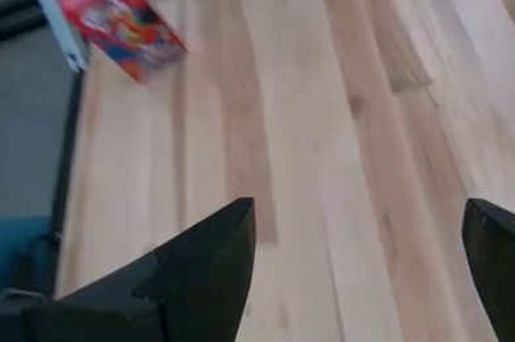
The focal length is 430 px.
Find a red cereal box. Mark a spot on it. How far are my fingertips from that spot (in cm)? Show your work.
Where the fingertips would meet: pixel (362, 218), depth ≈ 10.9 cm
Red cereal box: pixel (114, 17), depth ≈ 44.1 cm
Ahead = object depth − fingertip depth = 44.1 − 10.9 = 33.2 cm
Right of the fingertips ≈ -22.3 cm
Down from the fingertips ≈ -15.1 cm
Distance = √(ahead² + right² + down²) = √(33.2² + (-22.3)² + (-15.1)²) = 42.7 cm
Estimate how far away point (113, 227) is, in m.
0.432
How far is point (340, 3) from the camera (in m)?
0.489
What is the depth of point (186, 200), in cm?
42.3
